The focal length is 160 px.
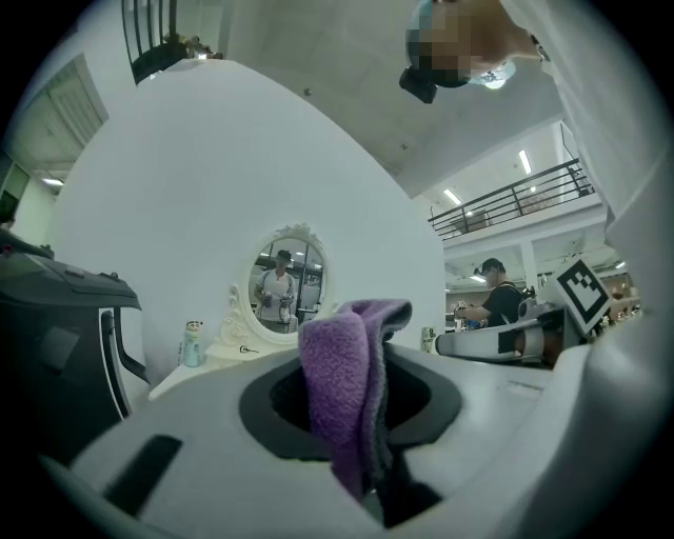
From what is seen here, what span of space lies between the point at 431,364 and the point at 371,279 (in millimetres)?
1131

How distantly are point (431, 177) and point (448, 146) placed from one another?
3.228ft

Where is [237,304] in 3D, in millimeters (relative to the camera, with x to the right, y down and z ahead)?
(-540, 193, 734)

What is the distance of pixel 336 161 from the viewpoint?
1.212 metres

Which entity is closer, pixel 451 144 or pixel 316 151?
pixel 316 151

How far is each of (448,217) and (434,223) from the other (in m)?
0.404

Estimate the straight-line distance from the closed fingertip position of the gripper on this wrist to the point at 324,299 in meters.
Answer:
0.899

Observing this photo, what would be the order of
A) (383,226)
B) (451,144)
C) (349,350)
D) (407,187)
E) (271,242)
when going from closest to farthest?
(349,350), (271,242), (383,226), (451,144), (407,187)

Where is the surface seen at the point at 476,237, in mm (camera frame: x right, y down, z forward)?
(2873, -646, 2767)

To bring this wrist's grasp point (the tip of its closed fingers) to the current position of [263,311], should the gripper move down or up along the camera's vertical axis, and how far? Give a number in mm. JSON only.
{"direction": "down", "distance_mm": 192}

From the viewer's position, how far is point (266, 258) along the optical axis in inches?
34.68

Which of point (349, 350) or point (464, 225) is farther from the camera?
point (464, 225)

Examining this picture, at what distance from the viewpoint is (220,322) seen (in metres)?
0.675

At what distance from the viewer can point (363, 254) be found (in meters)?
1.184

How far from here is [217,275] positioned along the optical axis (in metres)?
0.704

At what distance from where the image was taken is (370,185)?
1361 millimetres

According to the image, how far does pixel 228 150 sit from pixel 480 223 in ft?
15.072

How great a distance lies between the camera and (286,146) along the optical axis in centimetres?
100.3

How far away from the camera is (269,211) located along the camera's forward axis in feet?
2.901

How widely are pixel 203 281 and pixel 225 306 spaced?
6.85 inches

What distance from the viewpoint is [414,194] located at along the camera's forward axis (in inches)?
171.93

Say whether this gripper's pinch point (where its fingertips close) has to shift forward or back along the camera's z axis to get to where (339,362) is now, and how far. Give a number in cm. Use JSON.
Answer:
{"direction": "back", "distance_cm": 4.8}

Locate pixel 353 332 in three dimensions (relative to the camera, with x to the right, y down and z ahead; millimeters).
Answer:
(5, 29, 69)

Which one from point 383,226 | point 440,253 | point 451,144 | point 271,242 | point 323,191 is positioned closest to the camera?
point 271,242

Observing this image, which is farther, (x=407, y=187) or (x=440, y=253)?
(x=407, y=187)

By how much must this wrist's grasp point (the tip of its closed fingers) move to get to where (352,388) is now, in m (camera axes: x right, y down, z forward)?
(-0.003, 0.000, -0.049)

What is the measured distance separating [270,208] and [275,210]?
0.033m
